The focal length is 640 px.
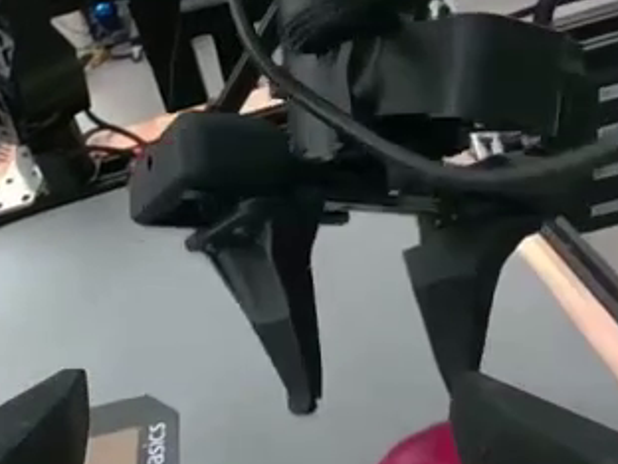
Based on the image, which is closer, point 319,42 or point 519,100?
point 519,100

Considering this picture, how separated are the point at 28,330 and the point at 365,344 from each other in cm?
25.9

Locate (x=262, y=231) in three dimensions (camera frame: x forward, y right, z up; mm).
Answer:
(225, -17, 0)

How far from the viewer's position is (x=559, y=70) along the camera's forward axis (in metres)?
0.23

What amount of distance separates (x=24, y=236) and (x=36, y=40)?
18.4cm

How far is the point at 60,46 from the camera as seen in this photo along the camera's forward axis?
541 millimetres

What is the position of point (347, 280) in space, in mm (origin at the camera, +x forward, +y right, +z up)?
(449, 25, -34)

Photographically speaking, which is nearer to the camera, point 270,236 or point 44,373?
point 270,236

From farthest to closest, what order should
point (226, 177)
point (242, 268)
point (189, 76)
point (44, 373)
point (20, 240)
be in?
1. point (189, 76)
2. point (20, 240)
3. point (44, 373)
4. point (242, 268)
5. point (226, 177)

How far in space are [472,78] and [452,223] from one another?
3.61 inches

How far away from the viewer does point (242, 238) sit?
0.768 feet

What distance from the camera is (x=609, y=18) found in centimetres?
65.6

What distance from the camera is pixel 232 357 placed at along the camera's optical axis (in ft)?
1.32

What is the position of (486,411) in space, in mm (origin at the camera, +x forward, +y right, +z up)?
(97, 26, -27)

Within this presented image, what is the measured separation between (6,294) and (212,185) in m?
0.38

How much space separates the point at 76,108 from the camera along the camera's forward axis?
57.9cm

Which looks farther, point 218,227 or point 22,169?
point 22,169

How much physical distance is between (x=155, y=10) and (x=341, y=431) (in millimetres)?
787

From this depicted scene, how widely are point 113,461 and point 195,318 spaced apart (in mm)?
122

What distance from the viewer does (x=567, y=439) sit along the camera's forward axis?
0.08 meters

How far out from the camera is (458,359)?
10.90 inches

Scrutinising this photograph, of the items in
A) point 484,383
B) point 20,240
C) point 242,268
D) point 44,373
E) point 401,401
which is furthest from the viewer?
point 20,240

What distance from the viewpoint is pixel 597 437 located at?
8.3 cm
